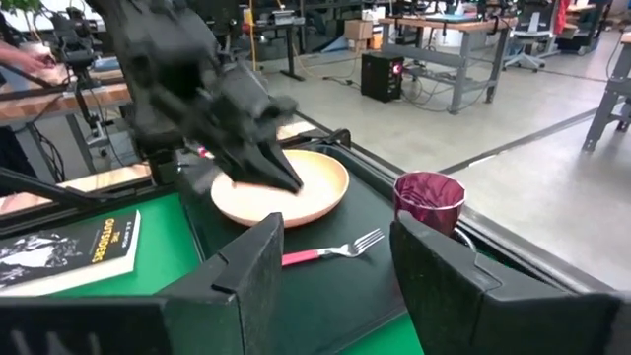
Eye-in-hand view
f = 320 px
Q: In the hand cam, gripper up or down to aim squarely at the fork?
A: down
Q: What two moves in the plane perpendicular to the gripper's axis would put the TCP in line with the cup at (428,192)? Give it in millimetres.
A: right: 149, then down: 122
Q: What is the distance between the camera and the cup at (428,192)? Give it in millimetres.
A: 446
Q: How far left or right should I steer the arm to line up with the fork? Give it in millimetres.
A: right: 47
